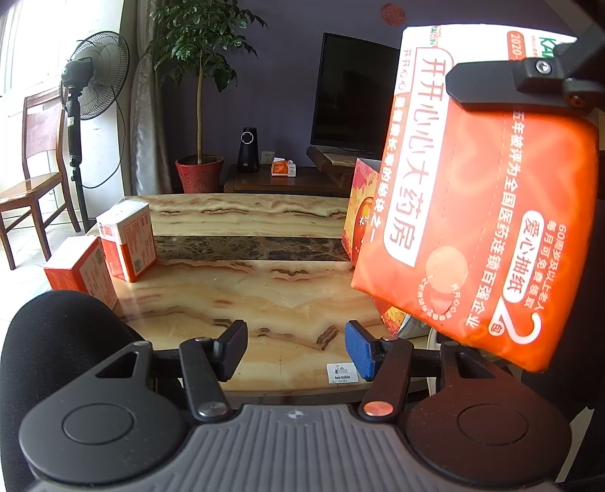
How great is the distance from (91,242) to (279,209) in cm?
56.9

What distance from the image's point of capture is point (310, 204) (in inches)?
34.80

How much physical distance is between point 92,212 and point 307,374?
156.5 cm

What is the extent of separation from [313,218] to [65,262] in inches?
25.08

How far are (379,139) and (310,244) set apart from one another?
112.9cm

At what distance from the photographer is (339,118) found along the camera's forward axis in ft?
4.504

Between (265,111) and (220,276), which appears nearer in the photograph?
(220,276)

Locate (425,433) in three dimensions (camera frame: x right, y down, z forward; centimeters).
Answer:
(3.0, 3.9, 5.0)

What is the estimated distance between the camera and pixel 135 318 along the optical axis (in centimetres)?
42.0

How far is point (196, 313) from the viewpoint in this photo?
0.453m

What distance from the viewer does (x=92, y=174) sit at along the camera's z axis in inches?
45.95

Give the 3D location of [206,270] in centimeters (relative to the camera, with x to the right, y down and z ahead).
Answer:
(-18.2, 1.7, 55.2)

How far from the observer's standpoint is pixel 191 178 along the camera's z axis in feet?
4.363

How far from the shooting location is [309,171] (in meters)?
1.648

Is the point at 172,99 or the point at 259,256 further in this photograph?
the point at 172,99

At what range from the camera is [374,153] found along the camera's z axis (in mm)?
1571

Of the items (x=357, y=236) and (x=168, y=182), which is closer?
(x=357, y=236)
